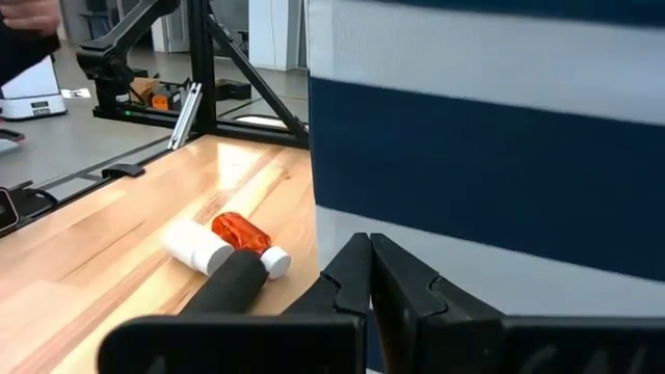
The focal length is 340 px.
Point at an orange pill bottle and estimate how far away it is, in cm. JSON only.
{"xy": [239, 233], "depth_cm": 36.8}
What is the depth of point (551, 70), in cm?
10.9
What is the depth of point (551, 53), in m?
0.11
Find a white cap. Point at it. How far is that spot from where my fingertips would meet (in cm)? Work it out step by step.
Where the fingertips would meet: pixel (367, 248), depth ≈ 10.9 cm
White cap: pixel (275, 259), depth ≈ 33.6 cm
Forward = object depth − fingertip depth = 33.6 − 10.9 = 22.7 cm
Right of the fingertips ≈ -6.9 cm
Down from the fingertips ≈ 4.9 cm
Straight-line distance = √(forward² + right² + down²) = √(22.7² + (-6.9)² + 4.9²) = 24.2 cm
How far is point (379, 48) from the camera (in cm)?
12.2
